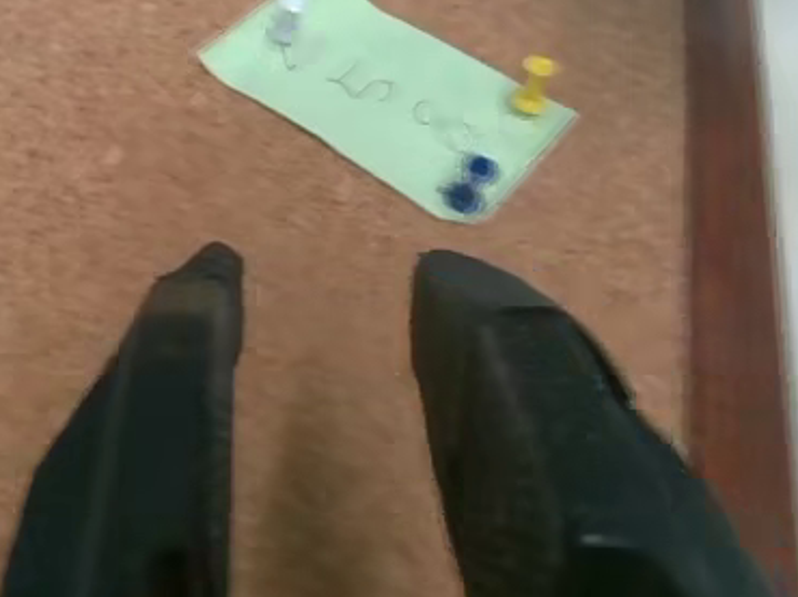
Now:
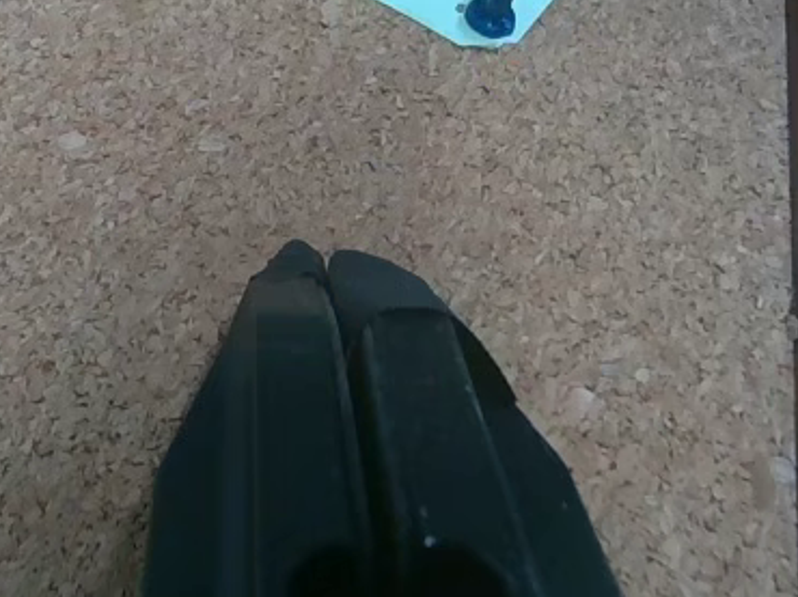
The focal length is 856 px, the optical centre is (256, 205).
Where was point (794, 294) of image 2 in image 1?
[685, 410]
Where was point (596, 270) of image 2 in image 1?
hidden
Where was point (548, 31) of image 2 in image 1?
[507, 208]
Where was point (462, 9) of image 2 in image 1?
[441, 191]
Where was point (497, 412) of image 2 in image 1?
on the gripper
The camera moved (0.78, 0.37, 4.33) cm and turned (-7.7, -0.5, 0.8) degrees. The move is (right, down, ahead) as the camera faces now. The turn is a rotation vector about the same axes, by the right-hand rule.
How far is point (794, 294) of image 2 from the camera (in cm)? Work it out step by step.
Same point in image 1: (685, 410)
Lens distortion: too large to triangulate
Depth ≈ 11.0 cm
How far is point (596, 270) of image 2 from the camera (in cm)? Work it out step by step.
Same point in image 1: hidden, so can't triangulate
Depth ≈ 11.0 cm
